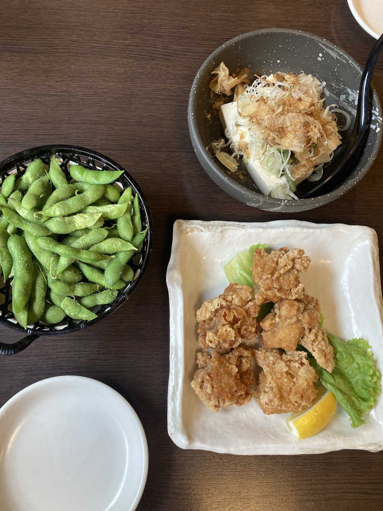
As seen in the photo, which lies farther from the camera: the edamame pod at 20,272 or the green lettuce leaf at 242,266? Answer in JSON.
Answer:
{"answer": "green lettuce leaf"}
distance the lemon wedge at 313,415 and the karaage piece at 298,329
I need it in cm. A rough figure will do. Answer in JSON.
Answer:
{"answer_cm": 7}
For the log: distance between the edamame pod at 20,272 and the chilled tofu block at 242,136 (cm)? A rough figure will do. Answer in JSON.
Answer:
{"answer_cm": 21}
how far away is the chilled tofu block at 242,136 from the camera in this shot
I need it in cm. A rough figure will do. Answer in JSON.
Answer:
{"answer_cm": 38}
Which one is closer up, the spot at 375,201 or the lemon wedge at 313,415? Answer in JSON.
Answer:
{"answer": "lemon wedge at 313,415"}
Camera distance of the karaage piece at 298,329 (cm)? A rough figure will do. Answer in JSON.
Answer:
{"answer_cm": 36}
Tell me how far into the scene the spot at 156,386 sits, measured from the camera. I need it in cm. A rough figure will do. Answer in JSON.
Answer:
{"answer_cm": 37}
Give me the range from the camera to the spot at 339,4. I need it in cm. A rough figure will do. Answer in JSON.
Answer:
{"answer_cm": 43}
